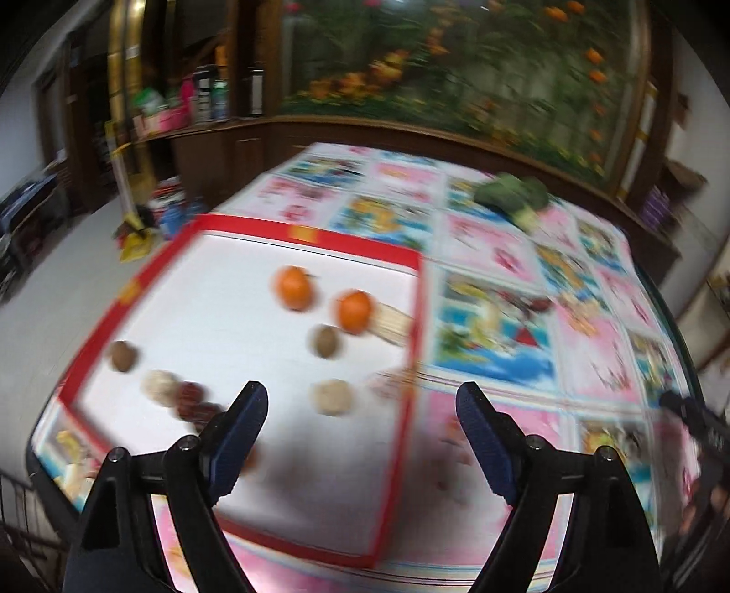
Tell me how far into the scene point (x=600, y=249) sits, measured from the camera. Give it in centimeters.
41.1 centimeters
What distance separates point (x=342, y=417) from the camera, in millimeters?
178 millimeters
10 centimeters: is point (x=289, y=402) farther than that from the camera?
yes
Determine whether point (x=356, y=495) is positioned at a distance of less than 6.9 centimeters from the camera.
no
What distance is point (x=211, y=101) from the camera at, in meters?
1.131 meters
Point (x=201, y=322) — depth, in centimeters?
21.4 centimeters
